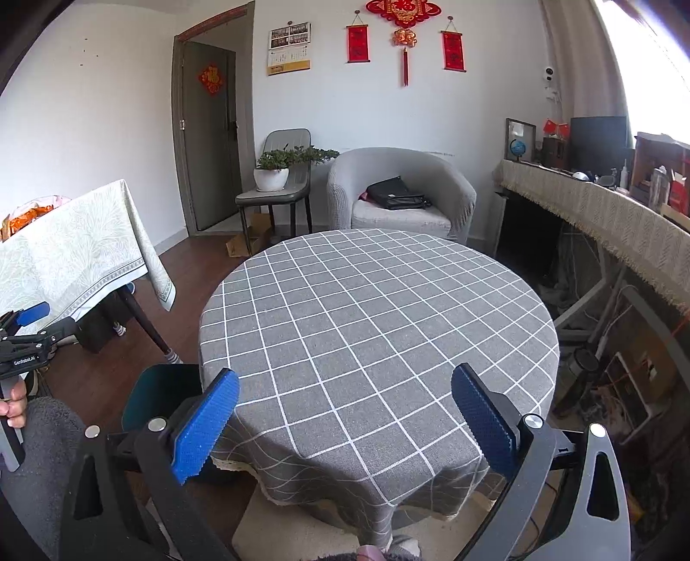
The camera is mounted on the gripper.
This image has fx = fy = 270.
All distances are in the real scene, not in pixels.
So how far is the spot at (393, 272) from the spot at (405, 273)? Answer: 19 mm
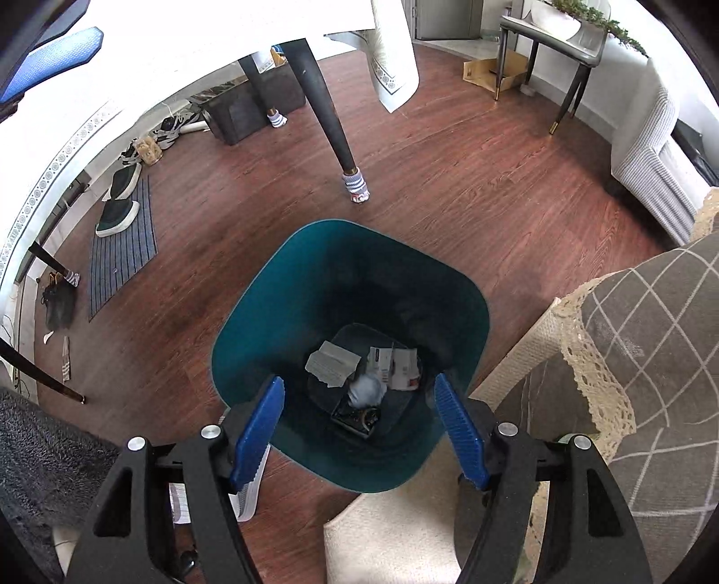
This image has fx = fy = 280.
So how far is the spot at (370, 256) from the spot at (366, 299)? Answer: 125 mm
